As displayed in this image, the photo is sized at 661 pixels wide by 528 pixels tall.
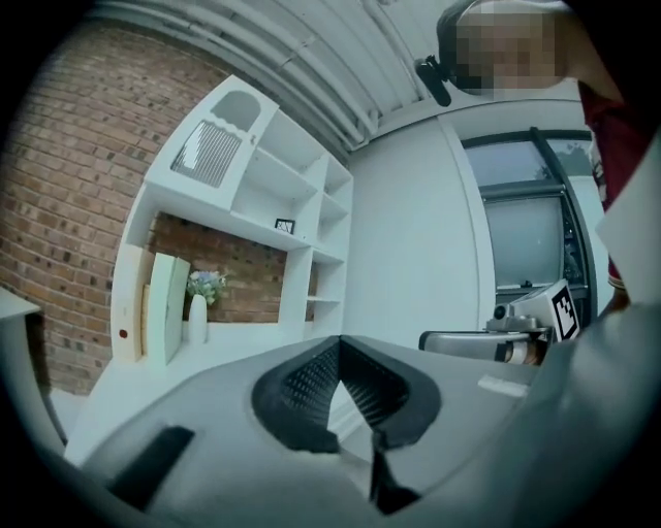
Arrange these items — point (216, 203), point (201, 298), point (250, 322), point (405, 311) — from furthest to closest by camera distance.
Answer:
point (405, 311) → point (250, 322) → point (201, 298) → point (216, 203)

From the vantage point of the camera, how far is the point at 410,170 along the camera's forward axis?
1130 mm

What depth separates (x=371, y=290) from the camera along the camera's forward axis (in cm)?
112.8

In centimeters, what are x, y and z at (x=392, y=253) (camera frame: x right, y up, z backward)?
(43.3, 6.7, -108.8)

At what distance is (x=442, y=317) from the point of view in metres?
0.795

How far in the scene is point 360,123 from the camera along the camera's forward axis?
1.327m

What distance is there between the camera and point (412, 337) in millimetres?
876

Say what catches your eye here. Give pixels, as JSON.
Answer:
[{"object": "pale green board", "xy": [163, 308]}]

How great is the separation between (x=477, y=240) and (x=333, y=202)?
0.921 meters

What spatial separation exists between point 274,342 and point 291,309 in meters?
0.210

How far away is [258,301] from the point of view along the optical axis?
82.4cm

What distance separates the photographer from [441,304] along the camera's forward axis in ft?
2.678

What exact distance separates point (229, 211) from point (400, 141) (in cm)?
165.4

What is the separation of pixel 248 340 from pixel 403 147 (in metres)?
1.924

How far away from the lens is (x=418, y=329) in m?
0.865

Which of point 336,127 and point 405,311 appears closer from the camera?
point 405,311

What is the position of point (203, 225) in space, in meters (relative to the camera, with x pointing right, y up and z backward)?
(-0.620, 0.179, -0.613)

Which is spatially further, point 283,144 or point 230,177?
point 283,144
